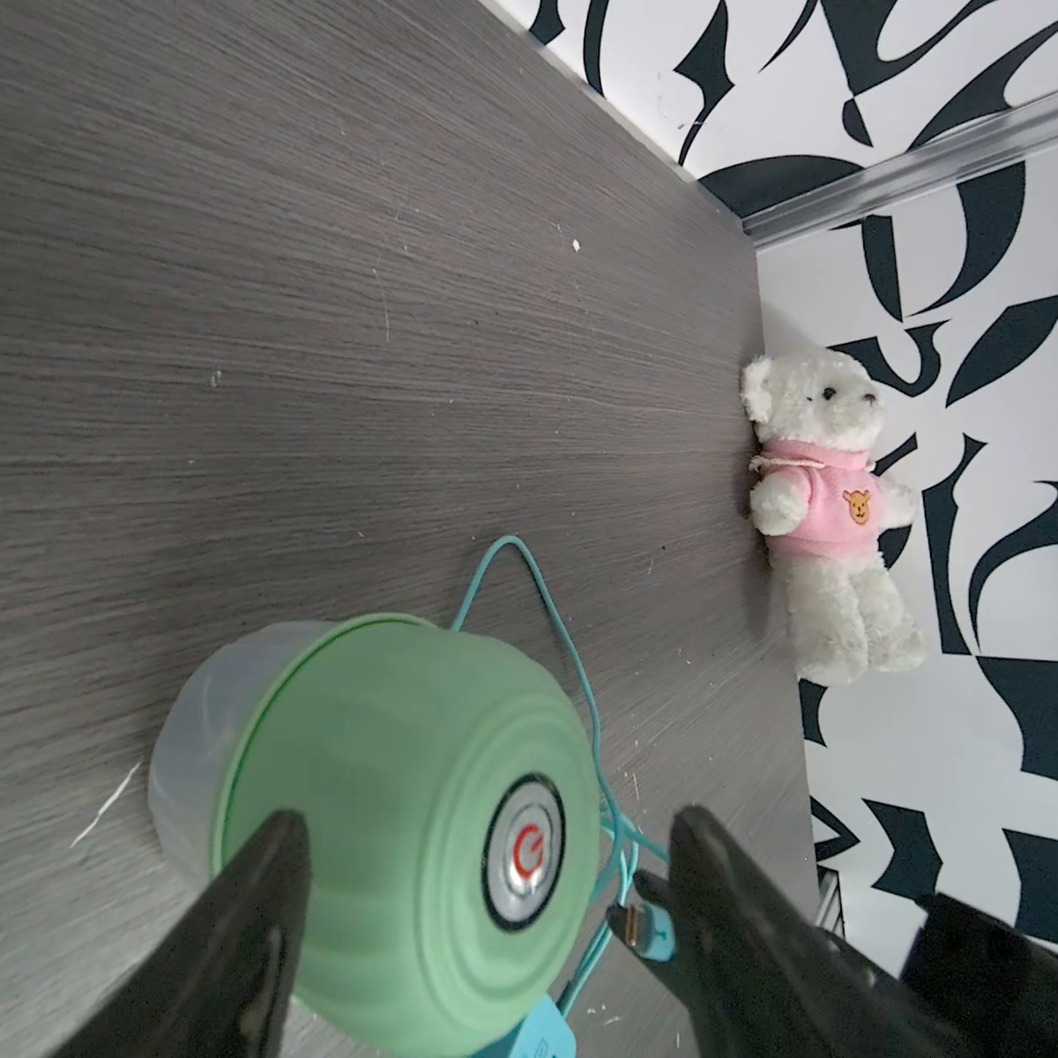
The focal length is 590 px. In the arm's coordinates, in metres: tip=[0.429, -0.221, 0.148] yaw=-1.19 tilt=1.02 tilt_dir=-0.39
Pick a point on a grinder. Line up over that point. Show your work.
Grinder: pixel (403, 786)
Where the gripper would land: (384, 814)
Gap right in the picture ≈ 0.003 m
Gap up in the picture ≈ 0.004 m
Picture right, in the arm's axes = (cos(yaw), sin(yaw)) = (cos(-1.19), sin(-1.19)) = (0.372, -0.928)
Picture up, in the arm's axes = (-sin(yaw), cos(yaw)) = (0.928, 0.372)
Move = gap right × picture right + gap up × picture up = 0.003 × (0.372, -0.928) + 0.004 × (0.928, 0.372) = (0.005, -0.001) m
Goal = tip + move = (0.429, -0.221) + (0.005, -0.001) = (0.434, -0.222) m
Distance to move = √(0.005² + (-0.001)²) = 0.005 m
Lined up before moving (within 0.02 m)? 0.005 < 0.02, so yes
